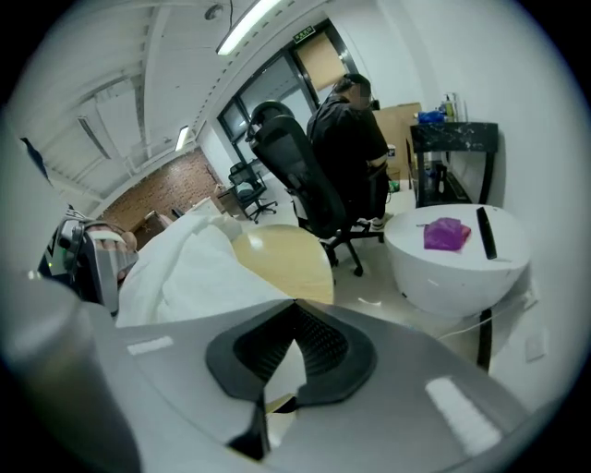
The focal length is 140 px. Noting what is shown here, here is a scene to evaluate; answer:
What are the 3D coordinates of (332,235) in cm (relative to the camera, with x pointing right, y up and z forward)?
(22.0, -1.9, 82.5)

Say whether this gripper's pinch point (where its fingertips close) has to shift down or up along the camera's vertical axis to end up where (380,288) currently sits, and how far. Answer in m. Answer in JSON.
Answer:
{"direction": "down", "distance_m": 0.322}

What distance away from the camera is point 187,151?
138.28 inches

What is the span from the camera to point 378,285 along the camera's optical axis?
2.709 feet

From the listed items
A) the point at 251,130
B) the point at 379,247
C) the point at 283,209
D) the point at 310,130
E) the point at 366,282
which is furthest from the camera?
the point at 283,209

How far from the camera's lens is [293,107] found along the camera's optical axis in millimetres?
2066

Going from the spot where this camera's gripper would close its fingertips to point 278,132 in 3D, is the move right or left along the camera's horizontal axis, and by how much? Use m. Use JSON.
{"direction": "left", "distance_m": 0.061}

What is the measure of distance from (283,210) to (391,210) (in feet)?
5.662

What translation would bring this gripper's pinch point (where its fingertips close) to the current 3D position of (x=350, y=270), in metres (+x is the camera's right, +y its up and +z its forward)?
(0.423, -0.242, 0.910)

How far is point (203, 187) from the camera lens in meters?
4.041

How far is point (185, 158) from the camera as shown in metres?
3.491

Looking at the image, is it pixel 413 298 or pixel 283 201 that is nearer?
pixel 413 298

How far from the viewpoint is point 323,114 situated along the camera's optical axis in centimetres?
58.9

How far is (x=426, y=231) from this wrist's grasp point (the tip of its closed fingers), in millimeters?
656

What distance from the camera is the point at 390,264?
90.0 centimetres

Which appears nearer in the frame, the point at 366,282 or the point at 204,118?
the point at 366,282

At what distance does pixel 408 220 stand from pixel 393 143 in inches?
60.78

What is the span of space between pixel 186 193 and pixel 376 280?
5165 millimetres

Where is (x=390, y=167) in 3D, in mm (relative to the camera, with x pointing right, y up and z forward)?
(1286, 884, 1607)

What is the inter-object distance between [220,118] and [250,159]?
1512mm

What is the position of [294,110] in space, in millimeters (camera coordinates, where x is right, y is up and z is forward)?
(-42, 2249, 2100)

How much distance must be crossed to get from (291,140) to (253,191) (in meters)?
2.178

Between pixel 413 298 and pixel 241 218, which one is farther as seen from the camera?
pixel 241 218

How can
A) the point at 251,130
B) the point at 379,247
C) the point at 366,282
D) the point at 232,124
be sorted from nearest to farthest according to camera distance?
the point at 251,130
the point at 366,282
the point at 379,247
the point at 232,124

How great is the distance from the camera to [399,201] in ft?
4.537

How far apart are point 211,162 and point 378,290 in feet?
17.782

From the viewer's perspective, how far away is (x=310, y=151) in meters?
0.487
